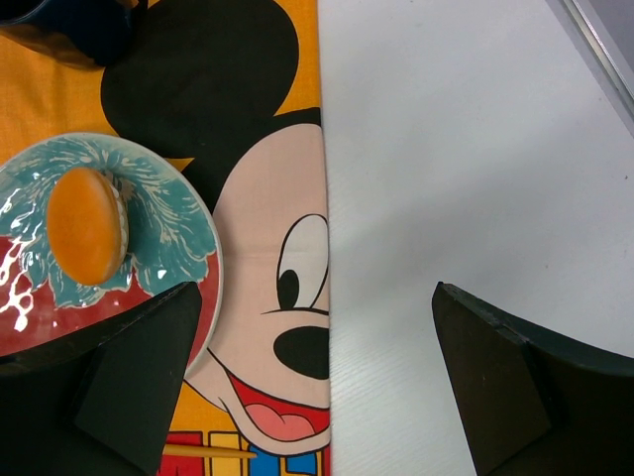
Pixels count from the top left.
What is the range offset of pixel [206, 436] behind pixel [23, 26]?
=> 2.7 inches
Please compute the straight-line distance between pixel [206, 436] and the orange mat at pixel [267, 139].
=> 9.6 inches
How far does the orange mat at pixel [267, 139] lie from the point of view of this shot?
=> 12.0 inches
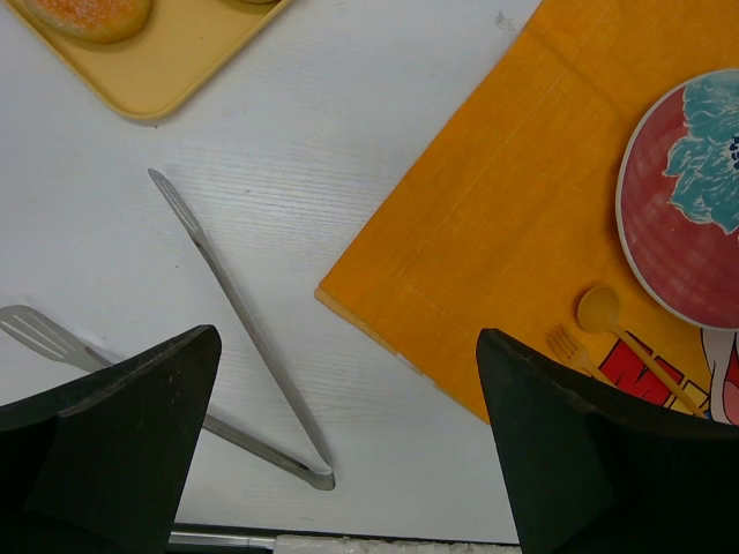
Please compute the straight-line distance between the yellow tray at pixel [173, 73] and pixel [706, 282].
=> 18.4 inches
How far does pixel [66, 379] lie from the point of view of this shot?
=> 13.4 inches
